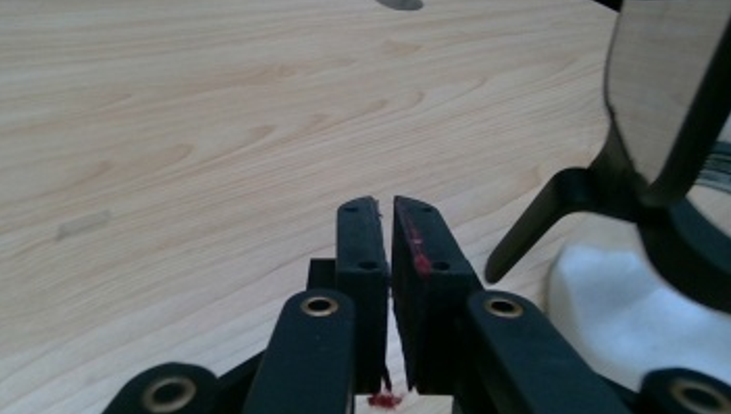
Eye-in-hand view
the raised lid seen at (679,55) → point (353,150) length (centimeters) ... 18.0
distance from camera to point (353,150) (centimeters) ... 26.7
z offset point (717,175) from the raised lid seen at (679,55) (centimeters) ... 6.9
